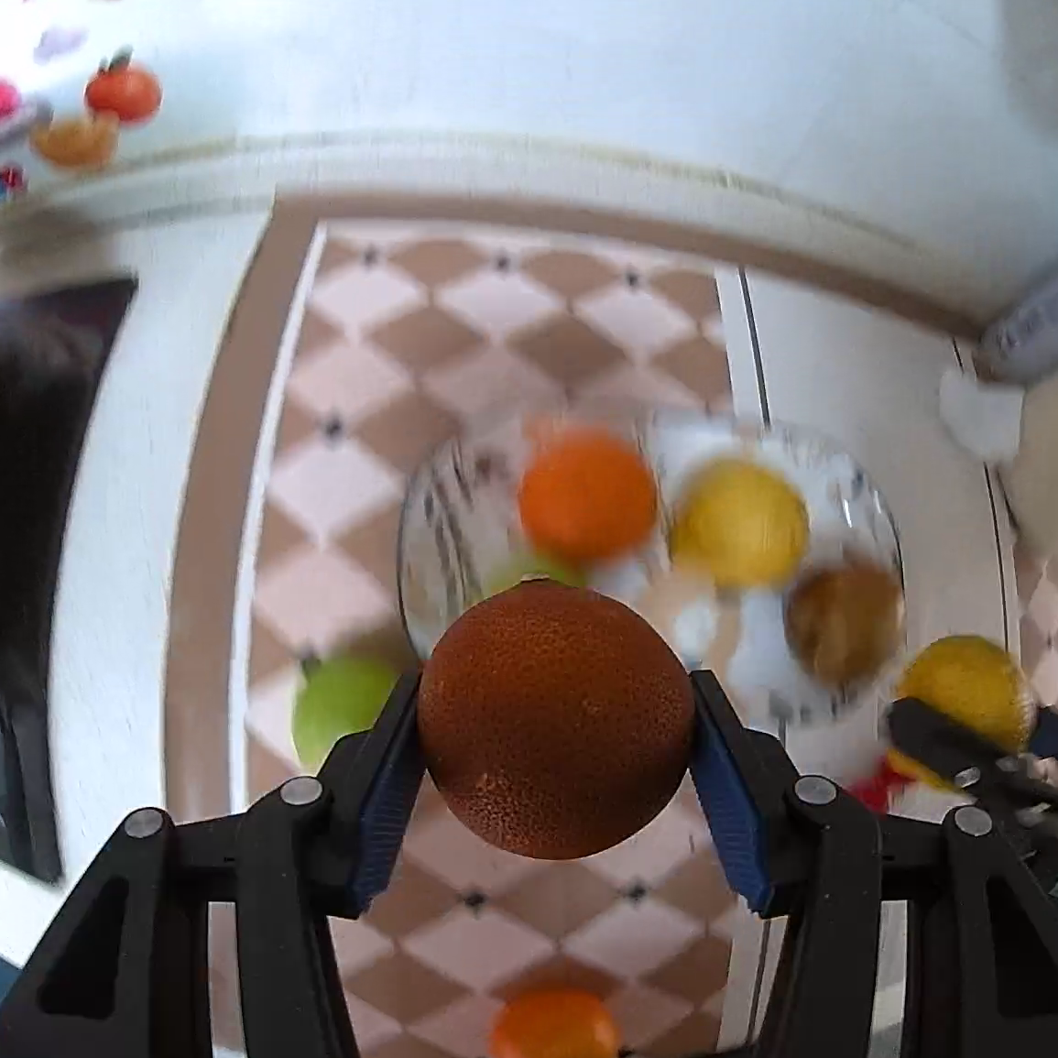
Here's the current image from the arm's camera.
If you stretched a string from the green fruit @ (343,695) straight to the orange @ (587,496), how long would it be (cm)? No need to be exact.
Answer: Around 13 centimetres
How far into the scene is the green fruit @ (343,695), counting from the camera (cm)? No need to be exact.
Answer: Around 21 centimetres
How about the orange @ (587,496), does it exceed 10 centimetres across? Write 1 for yes and 0 for no.
Answer: 0
Find the depth of the orange @ (587,496). Use cm. No need to be exact.
Answer: Around 24 centimetres
